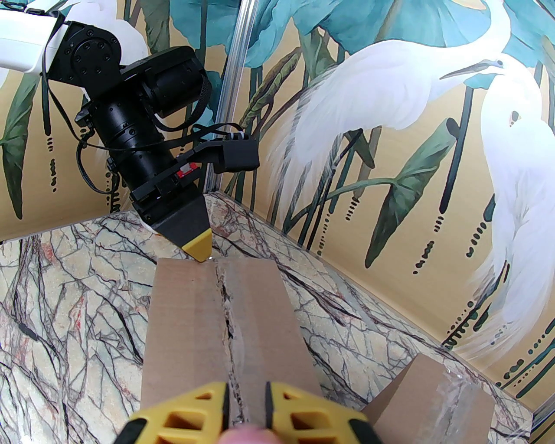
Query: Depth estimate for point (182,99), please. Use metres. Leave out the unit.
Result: 0.272
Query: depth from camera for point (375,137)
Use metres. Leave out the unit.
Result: 0.521
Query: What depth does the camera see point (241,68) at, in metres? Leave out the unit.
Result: 0.725
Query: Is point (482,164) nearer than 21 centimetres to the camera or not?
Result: No
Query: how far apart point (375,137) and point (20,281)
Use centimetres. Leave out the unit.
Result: 72.9
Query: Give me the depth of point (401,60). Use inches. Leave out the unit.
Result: 17.0
